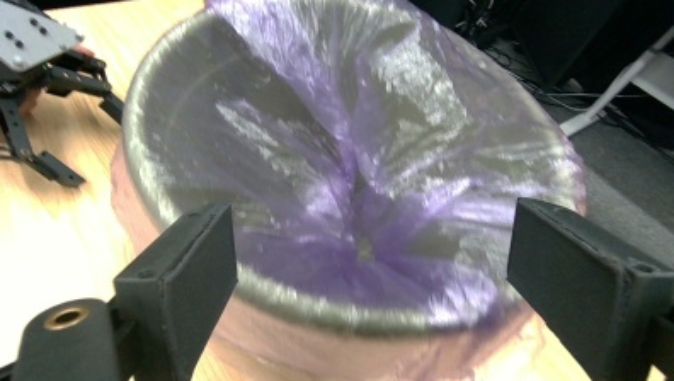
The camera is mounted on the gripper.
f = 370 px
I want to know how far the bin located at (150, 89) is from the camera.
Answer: Maybe 17.0 centimeters.
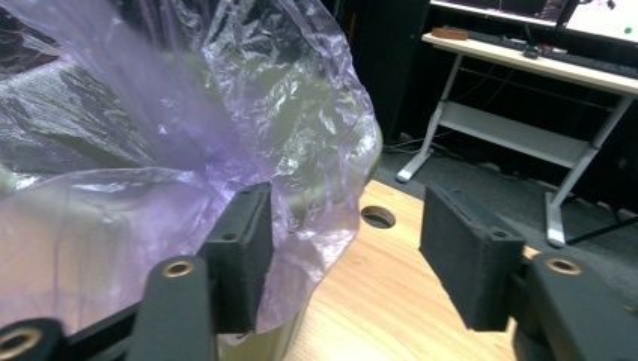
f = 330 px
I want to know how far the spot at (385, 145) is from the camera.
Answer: Maybe 202.4 centimeters.
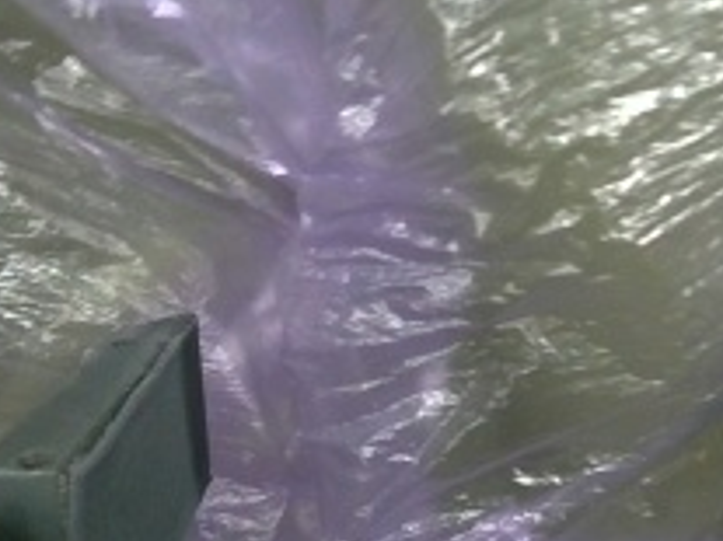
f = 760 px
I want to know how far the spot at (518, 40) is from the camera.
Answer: Maybe 9.0 centimeters.
